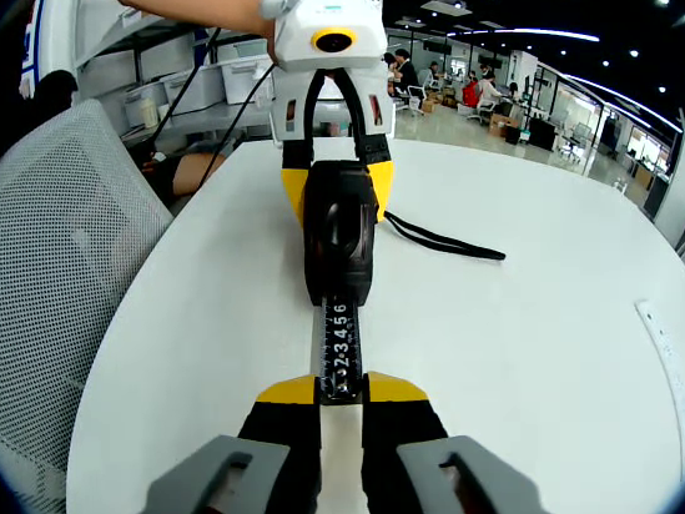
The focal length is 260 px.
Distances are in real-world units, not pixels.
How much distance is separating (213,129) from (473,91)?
15.659 feet

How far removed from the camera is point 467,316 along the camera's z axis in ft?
0.60

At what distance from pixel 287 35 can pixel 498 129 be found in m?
4.61

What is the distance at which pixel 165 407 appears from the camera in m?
0.12

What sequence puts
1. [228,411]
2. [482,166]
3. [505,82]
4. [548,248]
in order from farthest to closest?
[505,82] → [482,166] → [548,248] → [228,411]

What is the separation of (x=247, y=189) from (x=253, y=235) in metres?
0.11

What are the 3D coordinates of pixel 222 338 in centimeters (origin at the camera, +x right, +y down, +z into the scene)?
(-8.3, 5.7, 16.4)

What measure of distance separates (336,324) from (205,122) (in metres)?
1.06

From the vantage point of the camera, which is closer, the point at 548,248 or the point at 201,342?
the point at 201,342

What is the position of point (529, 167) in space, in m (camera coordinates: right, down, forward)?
(0.421, -0.199, 0.460)

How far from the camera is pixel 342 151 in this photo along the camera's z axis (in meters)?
0.42

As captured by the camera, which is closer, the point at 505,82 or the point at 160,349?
the point at 160,349

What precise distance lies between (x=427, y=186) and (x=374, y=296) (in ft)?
0.68

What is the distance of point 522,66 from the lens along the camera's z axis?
11.309ft

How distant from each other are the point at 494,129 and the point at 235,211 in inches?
179.52

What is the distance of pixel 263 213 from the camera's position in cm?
27.7

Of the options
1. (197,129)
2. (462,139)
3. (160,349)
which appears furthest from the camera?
(462,139)

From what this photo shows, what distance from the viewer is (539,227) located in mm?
280

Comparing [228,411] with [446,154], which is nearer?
[228,411]

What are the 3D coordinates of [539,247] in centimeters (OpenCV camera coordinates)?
(23.2, -1.0, 24.7)

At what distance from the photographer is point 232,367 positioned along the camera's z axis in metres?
0.15

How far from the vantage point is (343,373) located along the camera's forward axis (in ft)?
0.42

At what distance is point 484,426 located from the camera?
0.391 ft
